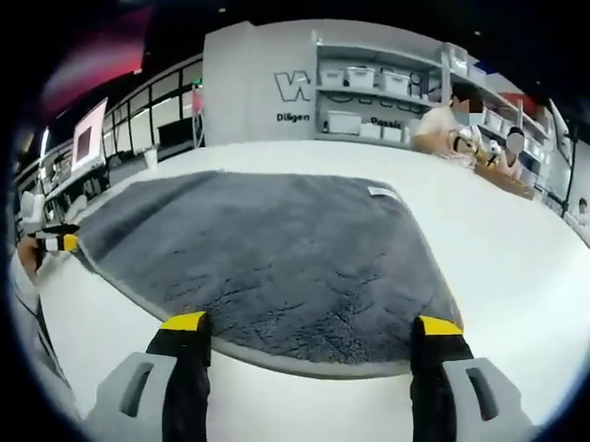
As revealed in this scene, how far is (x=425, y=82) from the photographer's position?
70.18 inches

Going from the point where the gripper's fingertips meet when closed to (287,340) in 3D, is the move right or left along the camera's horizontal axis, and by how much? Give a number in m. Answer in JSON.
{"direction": "left", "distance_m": 0.022}

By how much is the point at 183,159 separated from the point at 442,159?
1.312 meters

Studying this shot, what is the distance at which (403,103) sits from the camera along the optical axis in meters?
2.040

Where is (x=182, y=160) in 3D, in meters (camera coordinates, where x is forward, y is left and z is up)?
(0.714, 0.555, 0.304)

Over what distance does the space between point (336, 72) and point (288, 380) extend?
2.431 m

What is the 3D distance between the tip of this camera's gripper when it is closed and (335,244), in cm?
7.4

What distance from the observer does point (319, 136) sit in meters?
2.087

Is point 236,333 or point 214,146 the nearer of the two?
point 236,333

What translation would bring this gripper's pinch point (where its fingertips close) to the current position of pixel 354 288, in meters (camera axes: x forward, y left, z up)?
(0.011, -0.026, 0.009)

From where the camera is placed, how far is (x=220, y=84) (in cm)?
207.0

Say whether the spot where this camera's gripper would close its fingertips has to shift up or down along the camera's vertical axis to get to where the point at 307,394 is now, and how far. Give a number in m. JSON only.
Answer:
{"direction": "down", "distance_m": 0.034}

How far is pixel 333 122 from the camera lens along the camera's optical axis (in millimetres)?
2031

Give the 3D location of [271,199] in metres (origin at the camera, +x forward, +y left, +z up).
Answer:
(0.283, 0.049, 0.042)

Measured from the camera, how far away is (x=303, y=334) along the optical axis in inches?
4.19

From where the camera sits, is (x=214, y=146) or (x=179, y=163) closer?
(x=179, y=163)

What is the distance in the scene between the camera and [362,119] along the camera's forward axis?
2273 millimetres

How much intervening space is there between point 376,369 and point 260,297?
0.092 m

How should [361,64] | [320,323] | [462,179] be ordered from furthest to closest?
[361,64]
[462,179]
[320,323]

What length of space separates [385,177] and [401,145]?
2016 millimetres

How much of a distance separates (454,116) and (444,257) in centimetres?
126.4

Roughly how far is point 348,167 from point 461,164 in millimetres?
902

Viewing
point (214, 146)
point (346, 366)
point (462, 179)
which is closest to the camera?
point (346, 366)

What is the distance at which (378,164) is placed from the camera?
530mm

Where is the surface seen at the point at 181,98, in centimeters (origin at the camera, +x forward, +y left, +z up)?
(264.1, 247.4, 259.9)

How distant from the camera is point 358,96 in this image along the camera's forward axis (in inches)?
81.79

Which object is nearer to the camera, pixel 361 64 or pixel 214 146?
pixel 214 146
